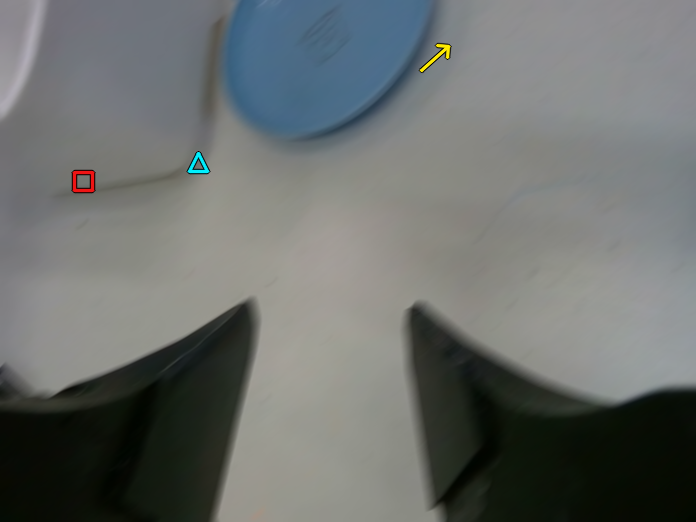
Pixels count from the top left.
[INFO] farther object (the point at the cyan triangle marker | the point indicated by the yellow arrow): the point at the cyan triangle marker
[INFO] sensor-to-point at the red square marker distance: 17 inches
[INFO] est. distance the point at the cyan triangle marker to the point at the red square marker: 5 inches
